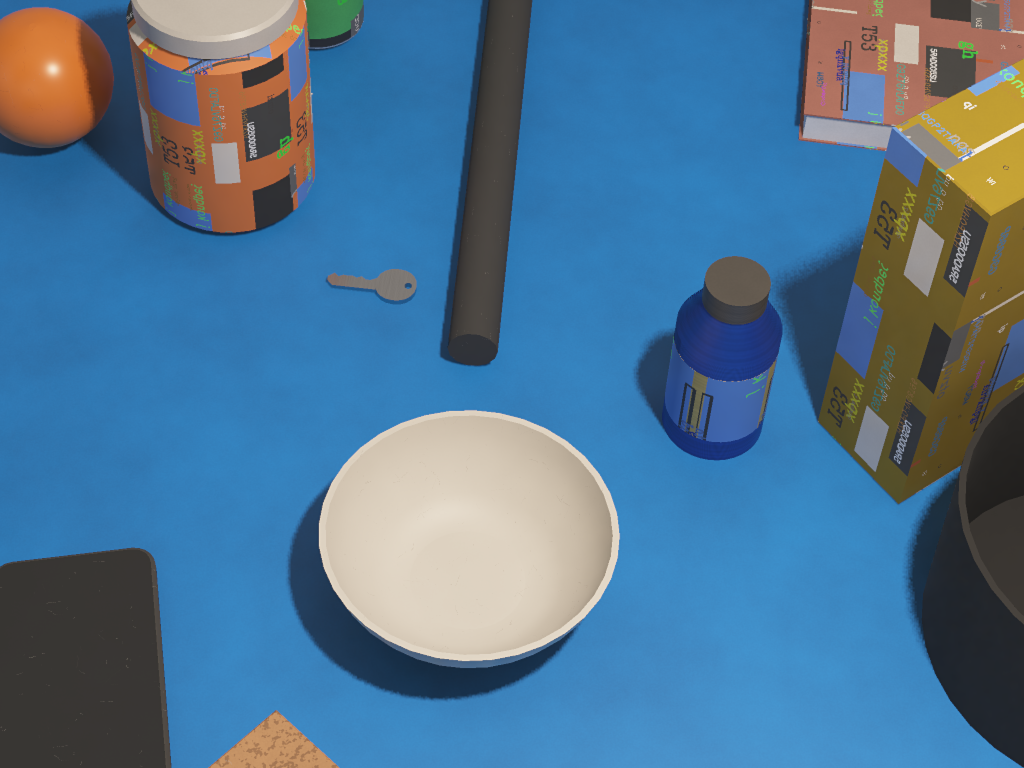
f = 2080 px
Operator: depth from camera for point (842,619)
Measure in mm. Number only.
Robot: 958
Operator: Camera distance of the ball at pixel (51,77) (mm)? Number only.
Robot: 1070
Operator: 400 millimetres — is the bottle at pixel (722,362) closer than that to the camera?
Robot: No
